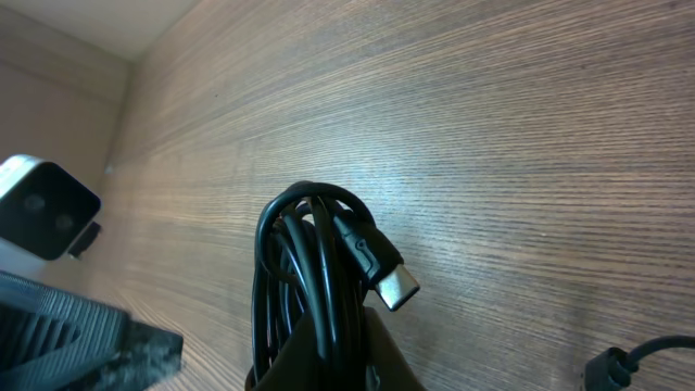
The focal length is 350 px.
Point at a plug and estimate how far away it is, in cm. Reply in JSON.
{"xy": [387, 277], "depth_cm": 7.9}
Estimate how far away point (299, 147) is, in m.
0.325
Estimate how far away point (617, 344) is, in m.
0.146
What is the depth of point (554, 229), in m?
0.171
